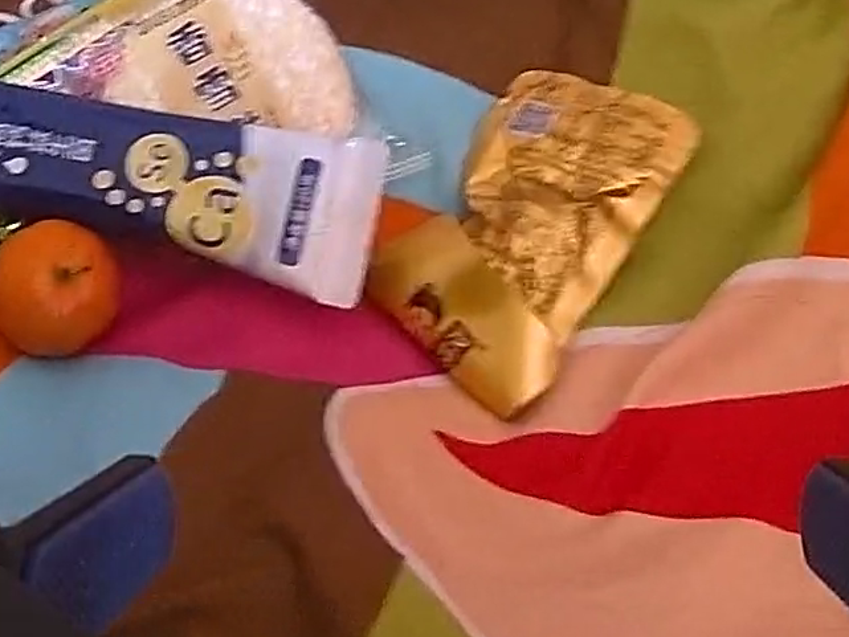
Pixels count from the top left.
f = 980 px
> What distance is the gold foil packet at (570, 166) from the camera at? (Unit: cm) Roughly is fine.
Roughly 28 centimetres from the viewpoint.
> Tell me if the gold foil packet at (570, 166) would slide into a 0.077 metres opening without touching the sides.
Yes.
